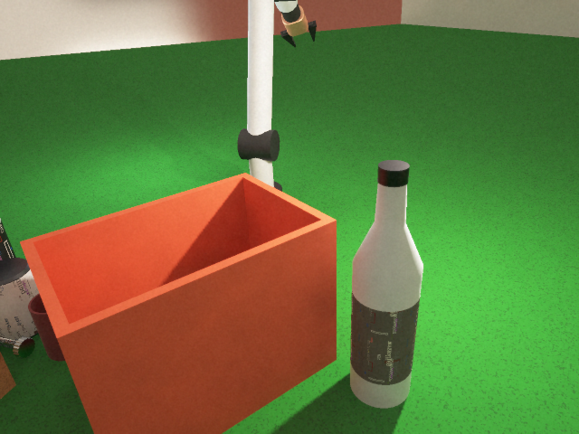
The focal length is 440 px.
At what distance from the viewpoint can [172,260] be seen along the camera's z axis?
0.61 m

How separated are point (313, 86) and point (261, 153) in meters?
1.43

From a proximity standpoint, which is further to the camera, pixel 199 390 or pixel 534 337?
pixel 534 337

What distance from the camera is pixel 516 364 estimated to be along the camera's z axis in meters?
0.58

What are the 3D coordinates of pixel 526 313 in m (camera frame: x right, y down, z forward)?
(0.363, 0.148, 0.669)

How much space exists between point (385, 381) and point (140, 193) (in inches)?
33.51

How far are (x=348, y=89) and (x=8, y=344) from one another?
6.127ft

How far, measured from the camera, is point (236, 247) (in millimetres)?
671

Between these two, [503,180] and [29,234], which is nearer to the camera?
[29,234]

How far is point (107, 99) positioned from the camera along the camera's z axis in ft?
7.34

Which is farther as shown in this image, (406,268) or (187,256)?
(187,256)

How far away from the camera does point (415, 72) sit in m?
2.48

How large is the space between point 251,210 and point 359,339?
249 mm

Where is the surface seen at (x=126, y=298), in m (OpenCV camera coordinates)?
(-0.220, 0.110, 0.587)

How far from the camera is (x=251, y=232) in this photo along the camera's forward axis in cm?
66.6

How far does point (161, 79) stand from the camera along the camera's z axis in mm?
2715

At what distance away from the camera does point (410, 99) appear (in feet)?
6.34
